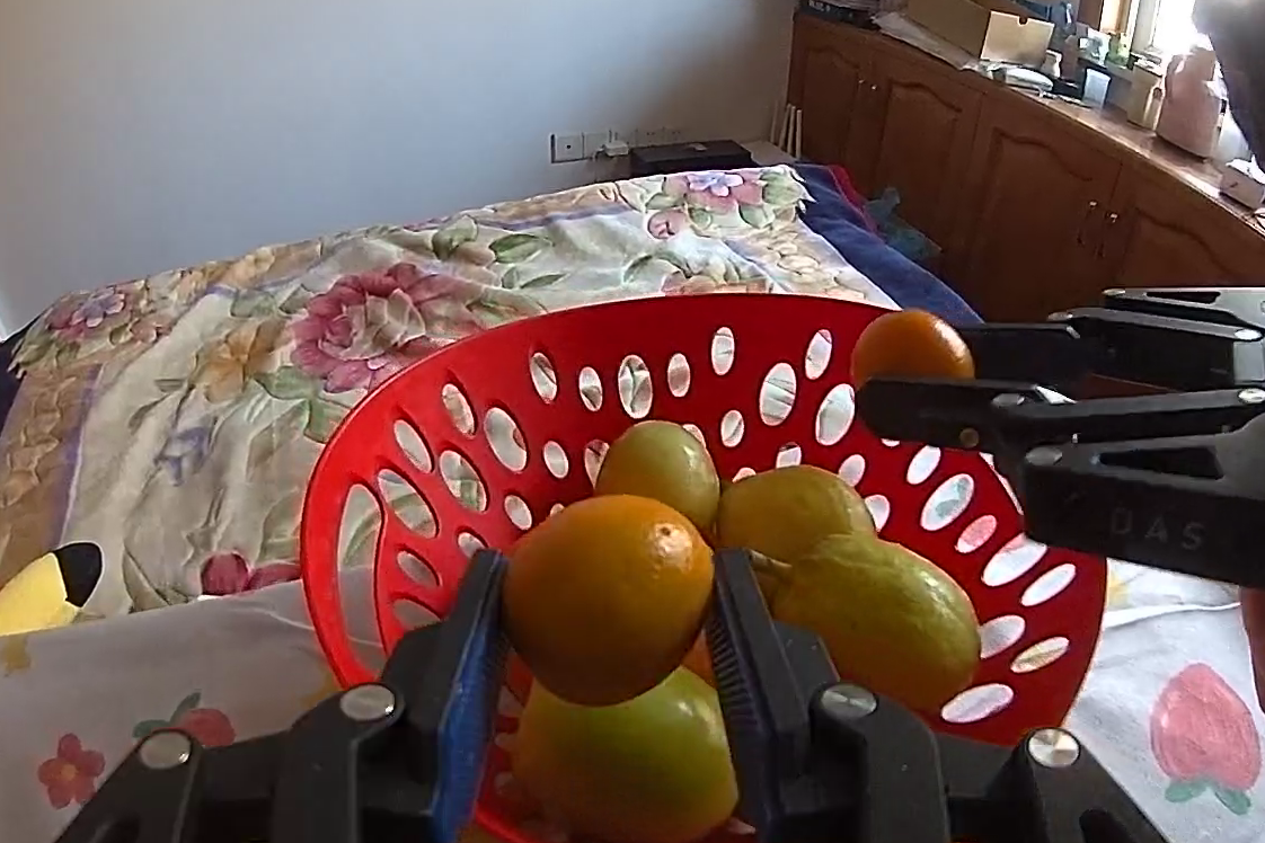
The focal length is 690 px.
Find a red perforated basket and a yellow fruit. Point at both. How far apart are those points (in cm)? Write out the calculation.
Red perforated basket: at (497, 431), depth ≈ 27.6 cm
Yellow fruit: at (604, 599), depth ≈ 9.7 cm
Difference across the image ≈ 4.7 cm
Depth difference = 27.6 − 9.7 = 17.9 cm
Total distance = √(difference across the image² + depth difference²) = √(4.7² + 17.9²) = 18.5 cm
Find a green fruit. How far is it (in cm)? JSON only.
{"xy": [899, 629], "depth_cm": 17.3}
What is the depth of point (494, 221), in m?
1.088
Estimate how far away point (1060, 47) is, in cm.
126.7
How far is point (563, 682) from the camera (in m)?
0.101
